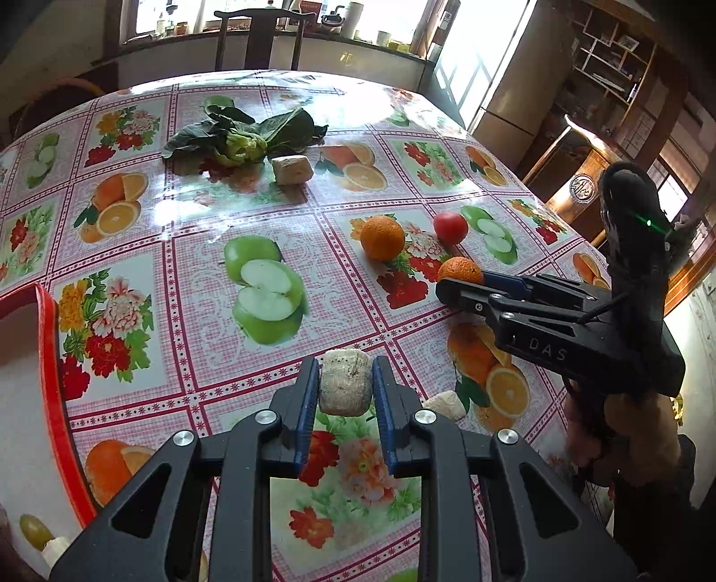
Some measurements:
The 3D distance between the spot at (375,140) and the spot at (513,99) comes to 133.4 cm.
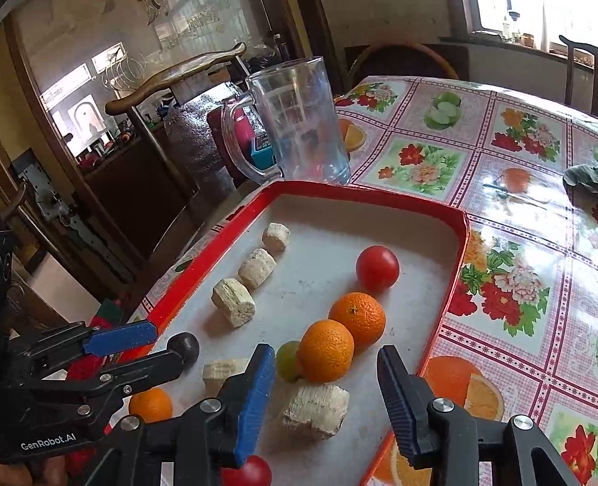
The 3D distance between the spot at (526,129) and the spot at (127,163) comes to 122.2 cm.
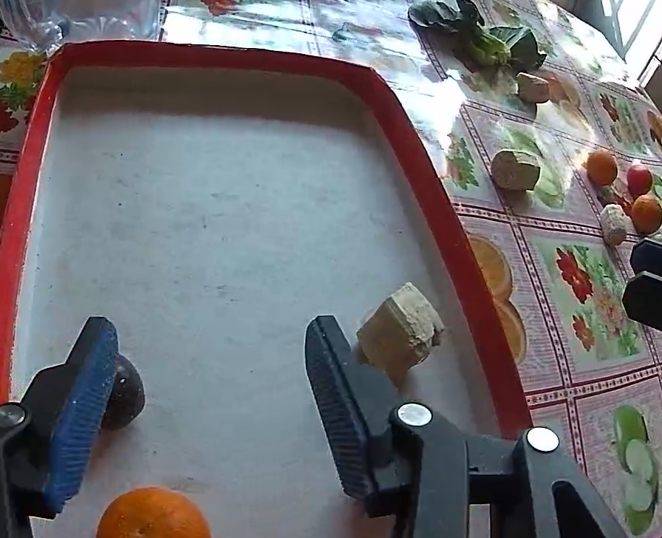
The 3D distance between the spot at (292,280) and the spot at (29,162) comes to 13.2 cm.
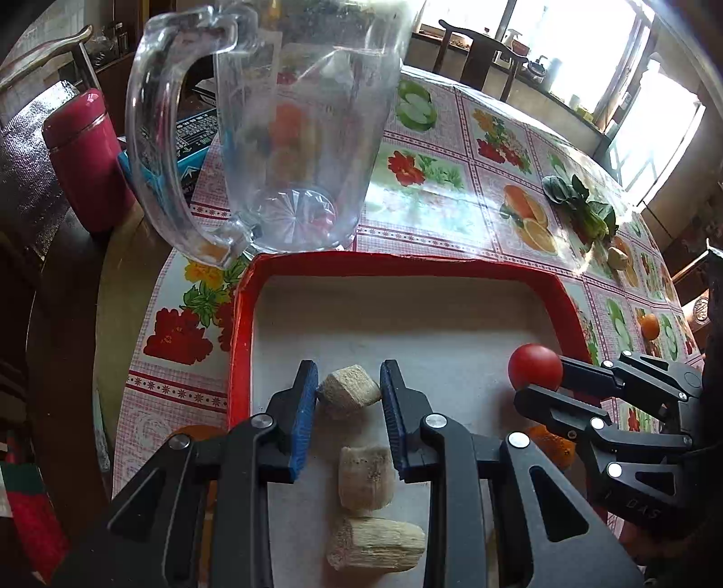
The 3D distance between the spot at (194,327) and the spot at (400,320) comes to 11.2 cm.
